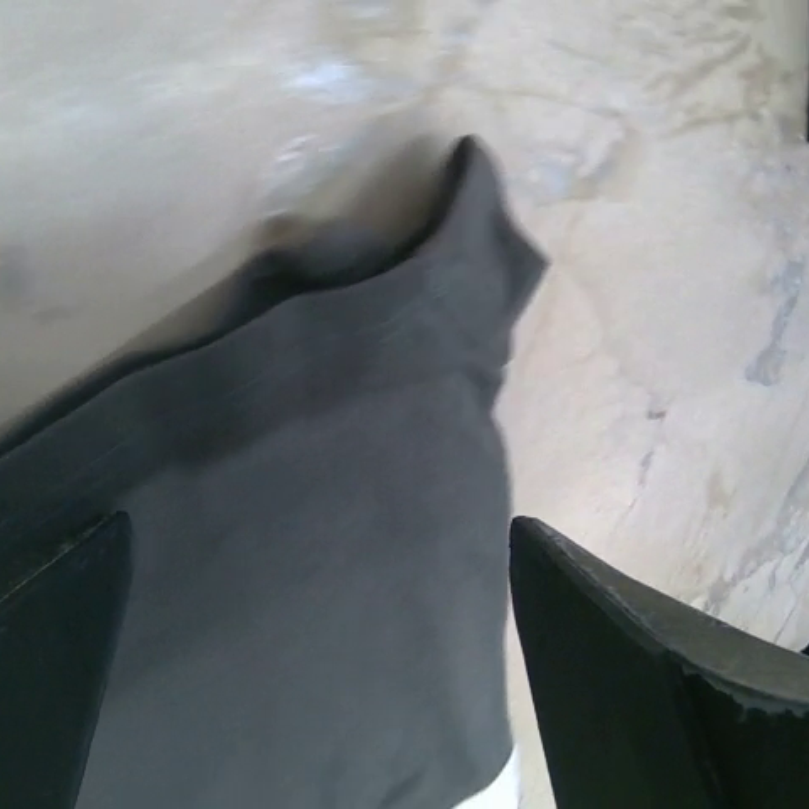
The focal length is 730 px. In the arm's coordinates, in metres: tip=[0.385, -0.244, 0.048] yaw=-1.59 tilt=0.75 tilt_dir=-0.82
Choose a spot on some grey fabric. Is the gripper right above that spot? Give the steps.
Grey fabric: at (294, 450)
Going straight down, the gripper lands at: (251, 474)
Error right in the image ≈ 0.011 m
Error up in the image ≈ 0.003 m
Image right, in the arm's axes = (cos(yaw), sin(yaw)) = (cos(-1.59), sin(-1.59)) = (-0.019, -1.000)
Image up, in the arm's axes = (-sin(yaw), cos(yaw)) = (1.000, -0.019)
Move = error right * image right + error up * image up = 0.011 * (-0.019, -1.000) + 0.003 * (1.000, -0.019) = (0.003, -0.011) m
Goal = tip + move = (0.385, -0.244) + (0.003, -0.011) = (0.388, -0.255) m
Distance to move = sqrt(0.003^2 + (-0.011)^2) = 0.011 m
Lined up (within 0.02 m)? 0.011 < 0.02, so yes
